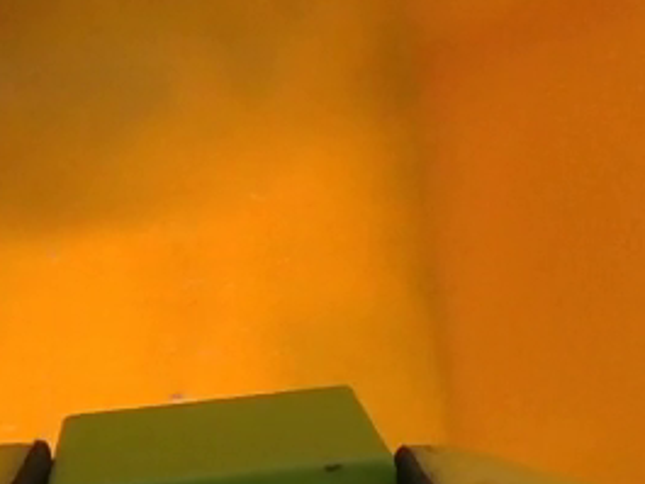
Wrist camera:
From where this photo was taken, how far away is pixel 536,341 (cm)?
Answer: 14.8 centimeters
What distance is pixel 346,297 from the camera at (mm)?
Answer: 175 millimeters
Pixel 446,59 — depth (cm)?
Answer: 16.3 centimeters
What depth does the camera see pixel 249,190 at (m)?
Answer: 0.169 meters
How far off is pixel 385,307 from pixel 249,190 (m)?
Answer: 0.033 meters
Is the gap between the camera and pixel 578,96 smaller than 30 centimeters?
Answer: Yes
